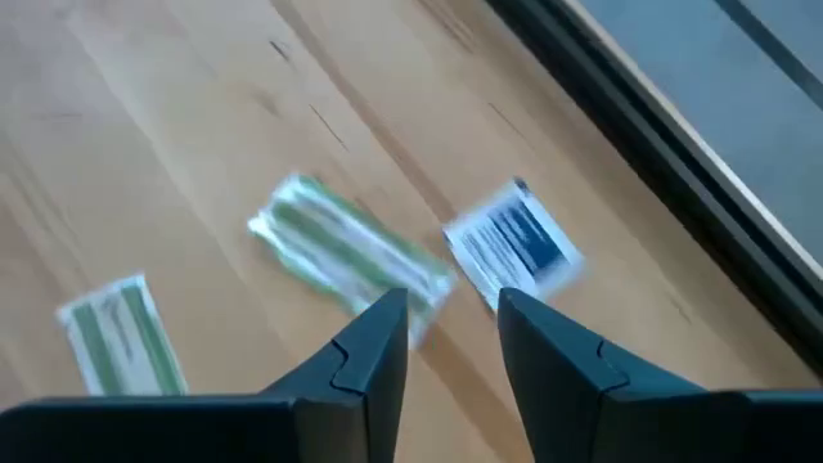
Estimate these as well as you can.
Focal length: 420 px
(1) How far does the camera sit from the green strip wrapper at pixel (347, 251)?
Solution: 18.7 centimetres.
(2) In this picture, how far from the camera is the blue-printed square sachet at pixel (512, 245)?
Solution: 19.4 centimetres.
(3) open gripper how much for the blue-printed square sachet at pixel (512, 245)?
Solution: 5.0 centimetres.
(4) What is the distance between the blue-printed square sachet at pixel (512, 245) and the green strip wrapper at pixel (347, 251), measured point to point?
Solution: 7.5 centimetres.
